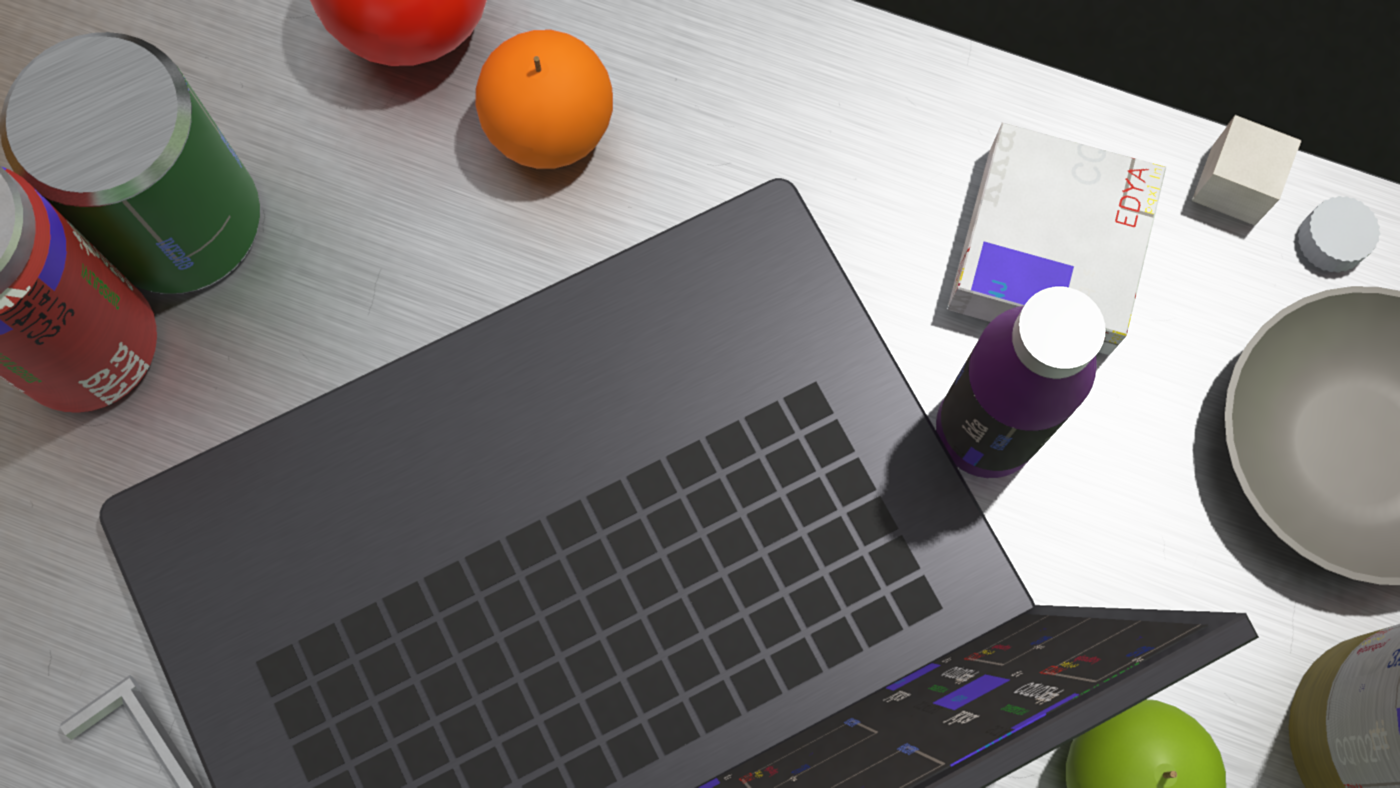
Prompt: What's the range from the camera to the box at (1057, 228), in cm? Round it. Spell it out.
Response: sixty-eight centimetres

Prompt: The cube at (1246, 170) is less than 100 centimetres from camera, true?
Response: yes

Prompt: Please tell me the depth of the cap at (1339, 234) as seen from the camera. (Unit: cm) Round it. Spell it out.
Response: seventy centimetres

Prompt: What is the distance between the camera and the laptop at (624, 555), in cm? Round it. Spell it out.
Response: sixty-six centimetres

Prompt: How far off is point (779, 699) from the cube at (1246, 170), in cm? Round it. Spell it out.
Response: thirty-one centimetres

Prompt: If I'm looking through this camera, how far away is point (606, 720), in cm? Round it. Spell it out.
Response: sixty-four centimetres

Prompt: What depth does the camera see point (1047, 389) at, in cm? Round it. Spell it out.
Response: fifty-seven centimetres

Prompt: In this picture, how far from the camera is point (347, 459), in cm? Round it. Spell it out.
Response: sixty-seven centimetres

